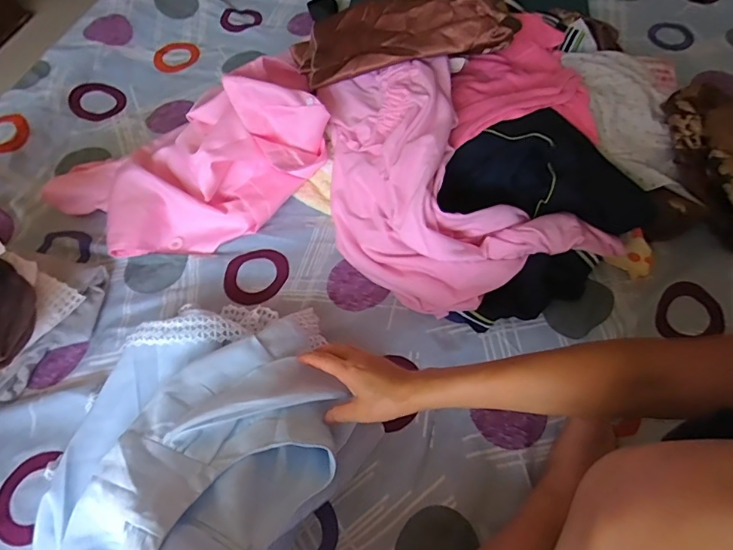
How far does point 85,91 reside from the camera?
2.893 feet

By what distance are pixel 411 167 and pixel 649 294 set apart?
368 millimetres

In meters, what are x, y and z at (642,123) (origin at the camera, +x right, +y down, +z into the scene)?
(0.431, -0.236, 0.721)

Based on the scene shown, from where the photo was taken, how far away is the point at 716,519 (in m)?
0.141

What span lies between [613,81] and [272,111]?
0.545 m

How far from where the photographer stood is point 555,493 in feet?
1.553

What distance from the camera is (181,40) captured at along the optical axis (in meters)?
0.989

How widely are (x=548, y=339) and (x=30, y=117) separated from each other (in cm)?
90.6

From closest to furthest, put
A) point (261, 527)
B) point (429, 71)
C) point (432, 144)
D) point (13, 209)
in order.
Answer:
point (261, 527), point (432, 144), point (429, 71), point (13, 209)

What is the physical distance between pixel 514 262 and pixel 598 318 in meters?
0.136

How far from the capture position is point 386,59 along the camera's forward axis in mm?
679

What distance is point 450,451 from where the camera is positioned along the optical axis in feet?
1.779

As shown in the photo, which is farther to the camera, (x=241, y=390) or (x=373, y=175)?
(x=373, y=175)

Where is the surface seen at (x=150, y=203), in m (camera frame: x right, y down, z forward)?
(-0.322, -0.106, 0.704)

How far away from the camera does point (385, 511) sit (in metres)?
0.512

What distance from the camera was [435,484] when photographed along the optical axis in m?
0.520

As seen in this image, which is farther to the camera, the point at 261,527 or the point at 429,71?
the point at 429,71

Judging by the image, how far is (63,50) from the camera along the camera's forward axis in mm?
897

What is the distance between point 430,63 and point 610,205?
32.1 centimetres

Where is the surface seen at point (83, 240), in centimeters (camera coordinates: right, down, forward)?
(-42.6, -5.2, 71.5)

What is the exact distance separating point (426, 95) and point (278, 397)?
422 millimetres

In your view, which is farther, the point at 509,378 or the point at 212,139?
the point at 212,139

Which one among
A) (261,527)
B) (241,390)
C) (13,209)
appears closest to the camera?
(261,527)
